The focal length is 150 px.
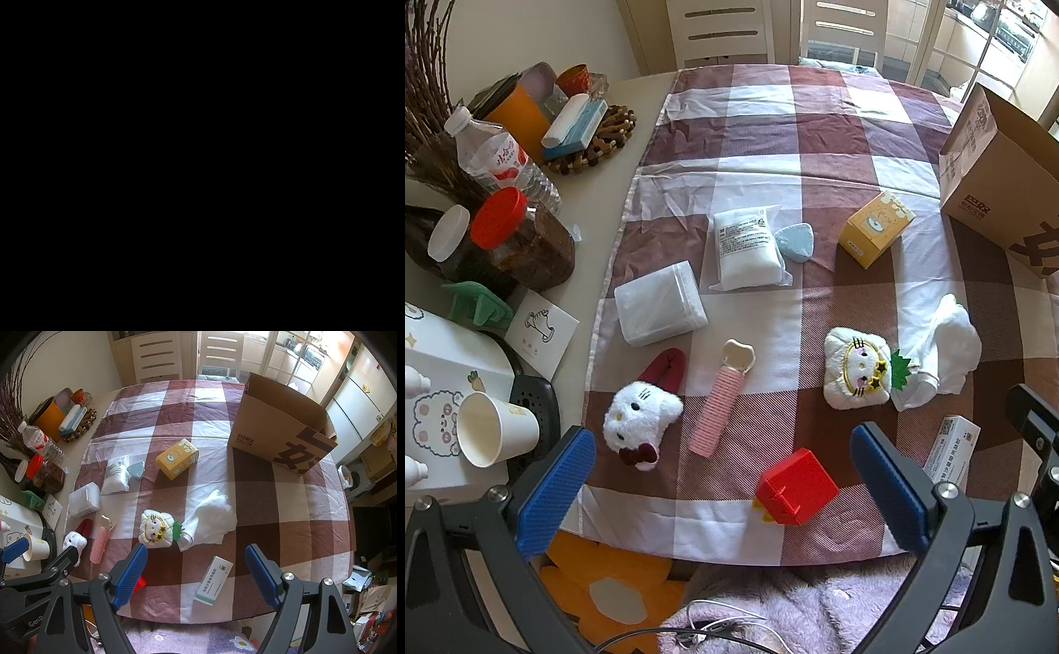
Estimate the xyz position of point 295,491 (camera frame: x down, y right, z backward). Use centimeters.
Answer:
(-2.7, 23.9, -31.1)

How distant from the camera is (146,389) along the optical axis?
0.36 metres

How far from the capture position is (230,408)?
0.40m

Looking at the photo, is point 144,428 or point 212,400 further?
point 212,400

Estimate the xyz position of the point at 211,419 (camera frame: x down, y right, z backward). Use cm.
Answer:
(-22.6, 3.9, -36.5)

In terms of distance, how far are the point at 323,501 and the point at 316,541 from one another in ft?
0.37

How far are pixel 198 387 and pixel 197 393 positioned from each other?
0.145 feet

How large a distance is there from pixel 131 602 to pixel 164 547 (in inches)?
5.20

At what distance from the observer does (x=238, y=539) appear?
28.9 centimetres

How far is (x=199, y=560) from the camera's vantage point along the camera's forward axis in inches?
10.72

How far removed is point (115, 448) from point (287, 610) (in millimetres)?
382

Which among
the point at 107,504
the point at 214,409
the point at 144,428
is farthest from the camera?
the point at 214,409

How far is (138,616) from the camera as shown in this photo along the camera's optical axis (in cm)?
21.6

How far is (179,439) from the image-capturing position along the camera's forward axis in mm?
325

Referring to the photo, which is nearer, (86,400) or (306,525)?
(306,525)

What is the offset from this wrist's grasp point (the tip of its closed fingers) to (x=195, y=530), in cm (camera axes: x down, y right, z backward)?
(1.3, -0.4, -13.5)

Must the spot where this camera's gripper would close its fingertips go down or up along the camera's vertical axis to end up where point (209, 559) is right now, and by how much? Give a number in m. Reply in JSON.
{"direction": "down", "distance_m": 0.071}

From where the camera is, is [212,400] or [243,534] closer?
[243,534]

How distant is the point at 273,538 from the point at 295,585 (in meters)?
0.24

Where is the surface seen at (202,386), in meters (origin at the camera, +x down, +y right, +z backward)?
(-0.395, 0.016, -0.400)

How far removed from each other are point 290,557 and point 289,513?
3.85 inches

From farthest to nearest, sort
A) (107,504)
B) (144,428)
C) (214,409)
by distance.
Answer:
(214,409) → (144,428) → (107,504)

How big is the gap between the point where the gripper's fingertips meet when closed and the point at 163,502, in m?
0.17

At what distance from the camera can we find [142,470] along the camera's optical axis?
285 mm

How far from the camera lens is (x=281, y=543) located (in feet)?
0.91

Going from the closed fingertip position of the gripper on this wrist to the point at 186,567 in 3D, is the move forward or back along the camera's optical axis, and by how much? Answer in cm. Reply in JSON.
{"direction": "forward", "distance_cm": 13.4}

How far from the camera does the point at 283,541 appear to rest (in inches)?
10.94
